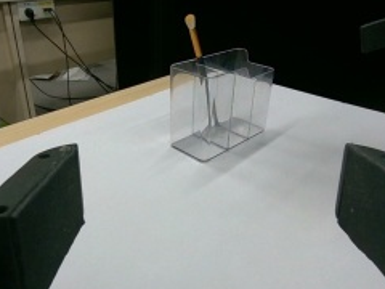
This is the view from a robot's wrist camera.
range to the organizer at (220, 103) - 38 cm
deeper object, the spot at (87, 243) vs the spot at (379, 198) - The spot at (87, 243)
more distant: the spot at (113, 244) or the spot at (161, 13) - The spot at (161, 13)
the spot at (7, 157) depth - 39 cm
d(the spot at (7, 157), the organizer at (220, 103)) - 25 cm
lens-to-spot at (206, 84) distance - 35 cm
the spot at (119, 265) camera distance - 27 cm
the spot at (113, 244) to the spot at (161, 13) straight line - 123 cm
